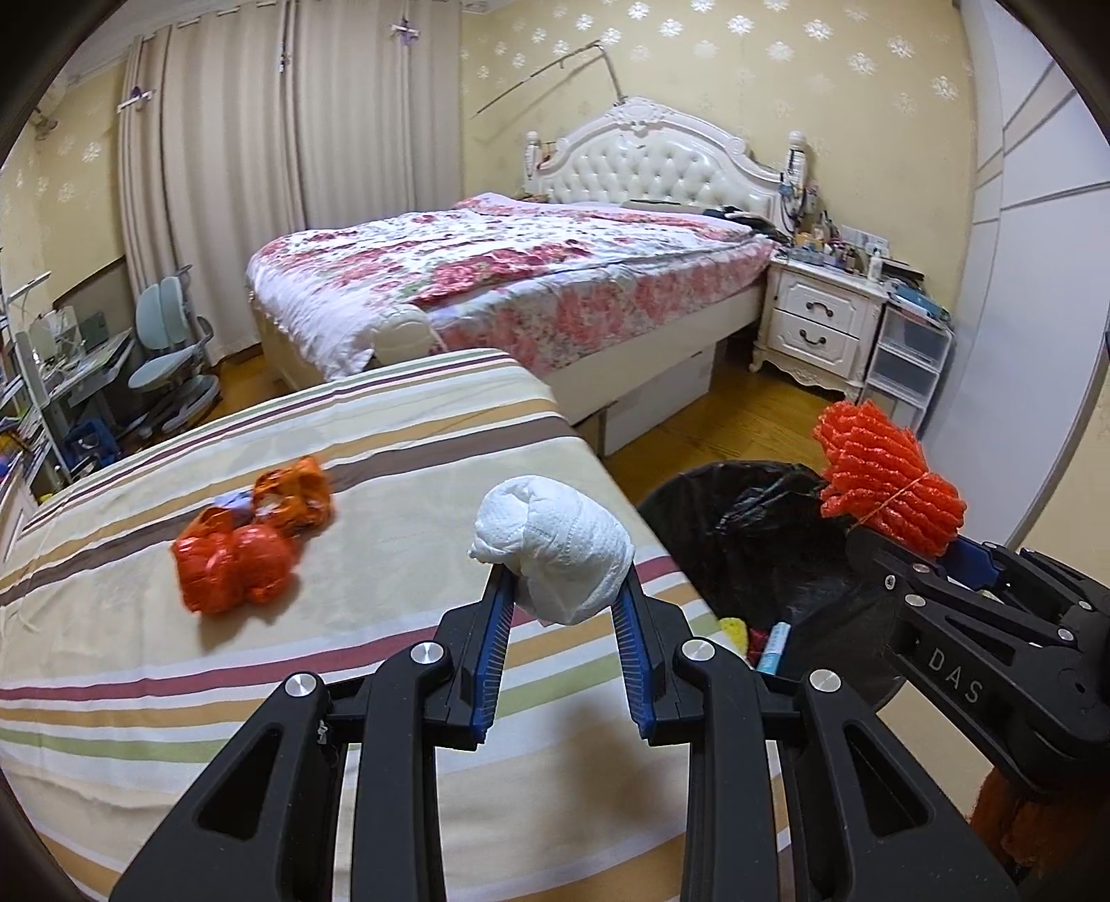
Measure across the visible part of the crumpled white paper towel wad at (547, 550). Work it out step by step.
Real size ≈ 3.1 cm
Opposite edges: (517, 587), (591, 498)
Size in pixels = √((591 − 517)² + (587 − 498)²) = 116 px
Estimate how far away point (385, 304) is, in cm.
61.7
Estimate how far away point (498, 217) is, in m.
1.831
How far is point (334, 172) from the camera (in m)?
1.974
